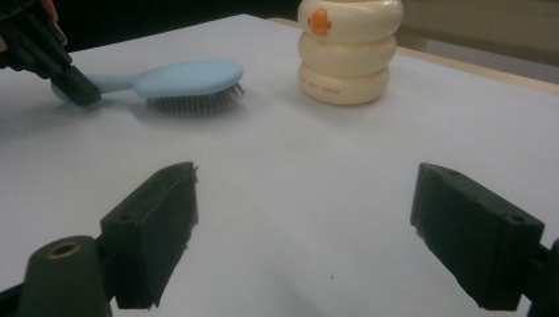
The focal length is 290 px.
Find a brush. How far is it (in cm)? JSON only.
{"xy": [187, 78], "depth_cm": 28.4}
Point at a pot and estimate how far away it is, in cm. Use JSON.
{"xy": [347, 50], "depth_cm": 27.1}
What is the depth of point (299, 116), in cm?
29.6
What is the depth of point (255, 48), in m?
0.453
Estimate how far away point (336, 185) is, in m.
0.220
